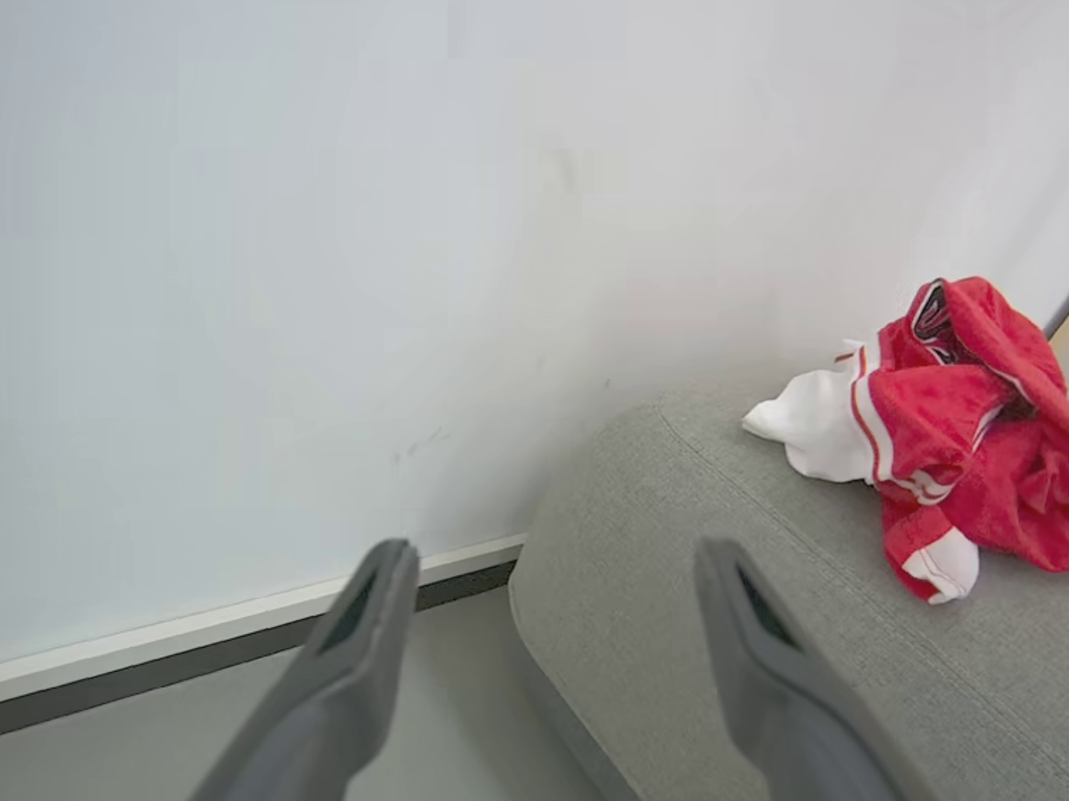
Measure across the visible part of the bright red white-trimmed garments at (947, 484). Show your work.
Real size ~ 12.5 cm
Edges: (882, 537), (1067, 390)
Size in pixels = sqrt((1067 - 882)**2 + (537 - 390)**2) = 236 px
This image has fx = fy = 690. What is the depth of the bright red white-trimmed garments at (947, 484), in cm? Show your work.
Distance = focal length * real size / size in pixels = 690 * 12.5 / 236 = 36.5 cm
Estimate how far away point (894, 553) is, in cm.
36.8
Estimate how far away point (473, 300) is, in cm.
49.4
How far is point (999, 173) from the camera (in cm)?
82.8
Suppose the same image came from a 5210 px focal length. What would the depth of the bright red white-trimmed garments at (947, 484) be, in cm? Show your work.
Distance = focal length * real size / size in pixels = 5210 * 12.5 / 236 = 276.0 cm
